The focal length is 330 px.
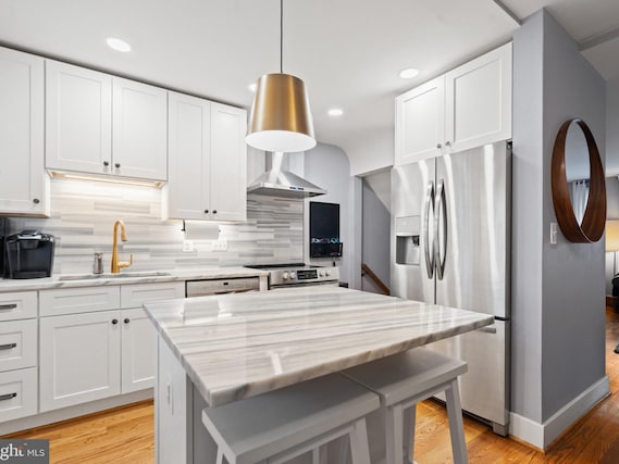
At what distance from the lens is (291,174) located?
361cm

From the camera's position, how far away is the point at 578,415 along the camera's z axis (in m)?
2.14

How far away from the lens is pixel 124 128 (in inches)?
106

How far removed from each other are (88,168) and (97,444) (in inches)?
73.9

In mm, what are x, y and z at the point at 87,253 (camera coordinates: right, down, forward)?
(-1818, 178, 2768)

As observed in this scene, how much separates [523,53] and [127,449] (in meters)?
3.37

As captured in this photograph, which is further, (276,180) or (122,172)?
(276,180)

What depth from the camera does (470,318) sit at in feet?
4.03

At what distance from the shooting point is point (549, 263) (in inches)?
75.7

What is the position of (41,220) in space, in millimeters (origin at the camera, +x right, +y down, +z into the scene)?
(-2059, -93, 2613)

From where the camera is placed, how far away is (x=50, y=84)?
2417 millimetres

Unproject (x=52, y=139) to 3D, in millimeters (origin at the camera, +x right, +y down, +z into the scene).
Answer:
(-1835, -663, 2424)

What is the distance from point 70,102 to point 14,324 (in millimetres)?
1576

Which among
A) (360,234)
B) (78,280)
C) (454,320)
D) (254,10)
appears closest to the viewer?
(454,320)

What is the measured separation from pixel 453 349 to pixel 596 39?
2304 mm

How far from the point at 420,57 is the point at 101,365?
3125mm

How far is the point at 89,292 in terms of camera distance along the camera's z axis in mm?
2310

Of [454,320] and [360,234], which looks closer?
[454,320]

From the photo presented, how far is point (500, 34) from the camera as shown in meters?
2.04

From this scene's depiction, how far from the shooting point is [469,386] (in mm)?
2124

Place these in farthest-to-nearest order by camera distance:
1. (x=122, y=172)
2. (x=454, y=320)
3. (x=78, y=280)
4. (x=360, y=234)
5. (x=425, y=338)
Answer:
(x=360, y=234) → (x=122, y=172) → (x=78, y=280) → (x=454, y=320) → (x=425, y=338)

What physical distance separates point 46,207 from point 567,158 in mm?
3644

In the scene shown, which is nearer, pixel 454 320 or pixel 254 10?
pixel 454 320
